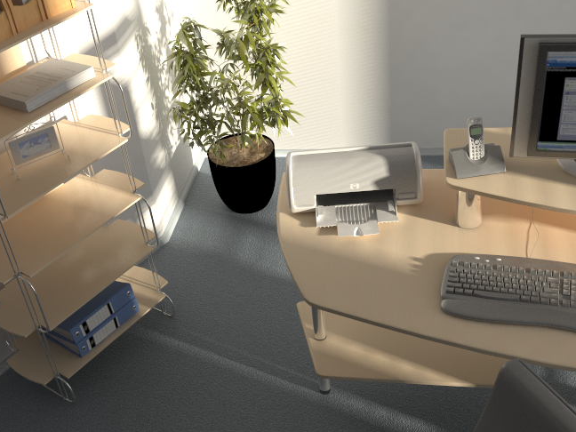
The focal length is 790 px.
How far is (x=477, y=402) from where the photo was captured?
2.83 metres

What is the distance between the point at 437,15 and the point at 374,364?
1902 mm

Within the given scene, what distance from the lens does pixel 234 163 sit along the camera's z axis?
3.76m

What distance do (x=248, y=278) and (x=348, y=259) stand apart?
1.19 metres

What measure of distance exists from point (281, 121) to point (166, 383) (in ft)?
4.55

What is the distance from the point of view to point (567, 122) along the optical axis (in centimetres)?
228

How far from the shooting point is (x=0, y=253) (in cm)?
275

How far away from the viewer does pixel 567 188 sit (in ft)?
7.59

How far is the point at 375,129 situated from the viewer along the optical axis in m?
4.21

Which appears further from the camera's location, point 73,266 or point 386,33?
point 386,33

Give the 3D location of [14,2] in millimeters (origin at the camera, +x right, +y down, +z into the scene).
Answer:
(-845, -660, 2434)

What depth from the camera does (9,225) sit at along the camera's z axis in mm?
2899

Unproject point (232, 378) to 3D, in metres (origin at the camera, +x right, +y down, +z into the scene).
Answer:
(-0.22, 0.63, 3.03)

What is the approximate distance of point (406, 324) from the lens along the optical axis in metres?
2.14

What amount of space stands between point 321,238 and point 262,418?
0.78m

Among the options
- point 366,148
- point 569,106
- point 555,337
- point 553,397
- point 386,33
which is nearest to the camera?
point 553,397

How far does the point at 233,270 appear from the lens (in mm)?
3573

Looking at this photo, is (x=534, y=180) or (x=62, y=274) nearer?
(x=534, y=180)

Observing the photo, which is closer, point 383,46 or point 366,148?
point 366,148

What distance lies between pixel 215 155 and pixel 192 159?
564 mm

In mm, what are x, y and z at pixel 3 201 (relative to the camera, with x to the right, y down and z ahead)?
(-941, -49, 2567)

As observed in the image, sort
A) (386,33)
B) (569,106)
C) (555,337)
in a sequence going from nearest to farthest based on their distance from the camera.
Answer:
1. (555,337)
2. (569,106)
3. (386,33)

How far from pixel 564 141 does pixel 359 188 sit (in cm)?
62
